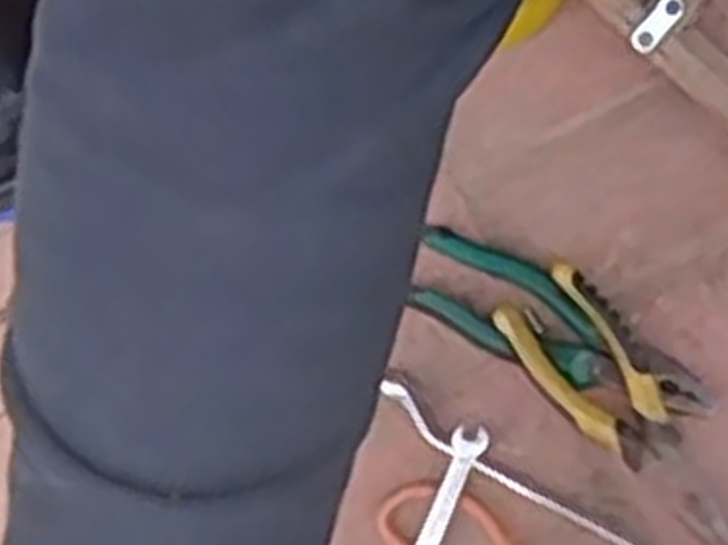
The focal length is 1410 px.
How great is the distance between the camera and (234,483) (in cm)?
37.3

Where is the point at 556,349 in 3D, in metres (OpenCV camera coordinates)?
(0.108, 0.043, 0.787)

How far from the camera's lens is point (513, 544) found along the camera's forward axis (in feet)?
2.538

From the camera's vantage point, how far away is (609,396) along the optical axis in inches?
30.53

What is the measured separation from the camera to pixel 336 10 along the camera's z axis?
32.1 cm

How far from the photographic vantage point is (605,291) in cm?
80.4

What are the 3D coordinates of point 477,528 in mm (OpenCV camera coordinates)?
(63, 140, 778)

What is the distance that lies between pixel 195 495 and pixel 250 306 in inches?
2.21

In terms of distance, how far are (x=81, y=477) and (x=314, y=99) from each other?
120 millimetres

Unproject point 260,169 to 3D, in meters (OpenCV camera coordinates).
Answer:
(-0.024, -0.025, 0.335)

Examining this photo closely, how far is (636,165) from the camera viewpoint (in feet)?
2.699

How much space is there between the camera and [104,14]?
12.57 inches

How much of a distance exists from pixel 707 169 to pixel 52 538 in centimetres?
53.0

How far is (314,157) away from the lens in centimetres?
33.8

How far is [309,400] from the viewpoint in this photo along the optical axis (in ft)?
1.233
